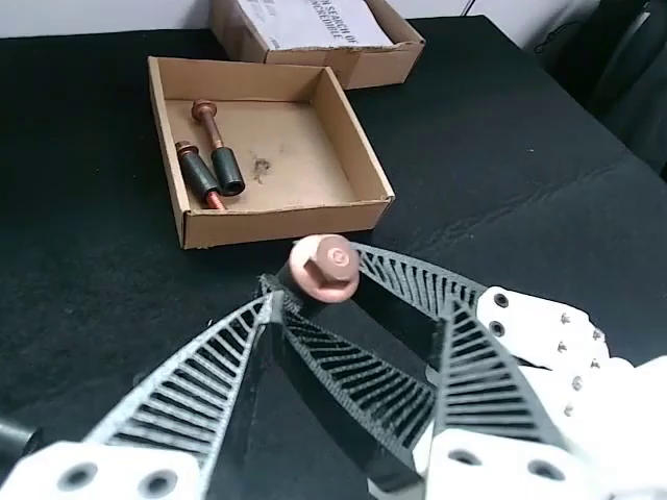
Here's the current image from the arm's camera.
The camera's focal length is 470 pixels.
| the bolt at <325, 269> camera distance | 12.4 cm |
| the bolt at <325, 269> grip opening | 1.9 cm |
